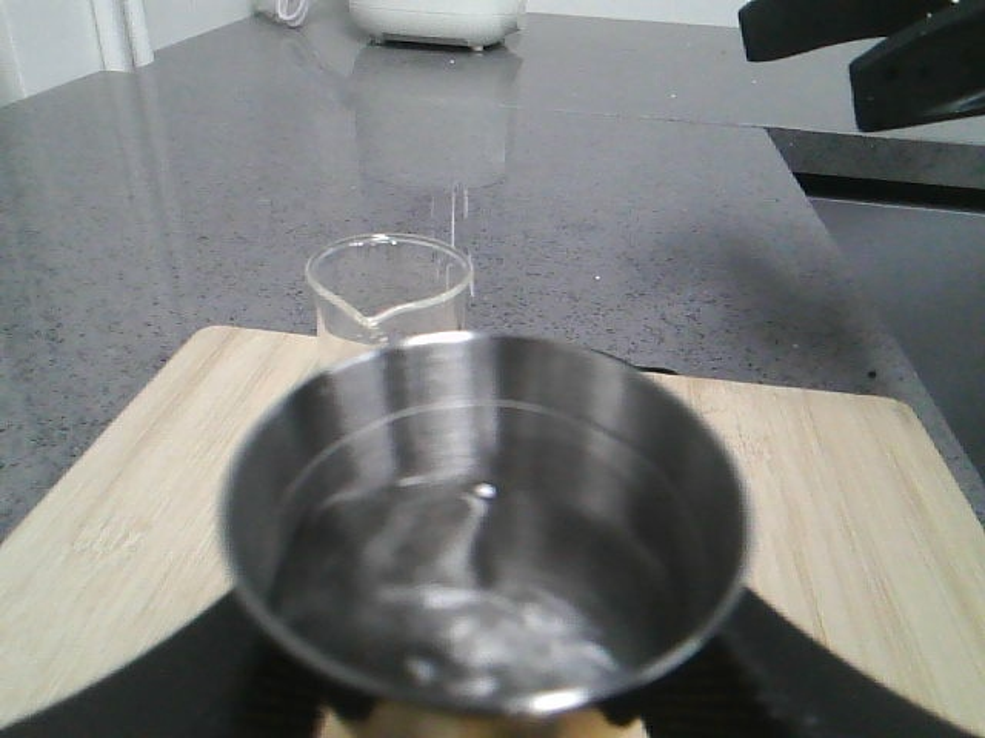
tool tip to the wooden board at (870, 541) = 16 centimeters
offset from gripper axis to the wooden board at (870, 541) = right 11 centimeters and down 6 centimeters
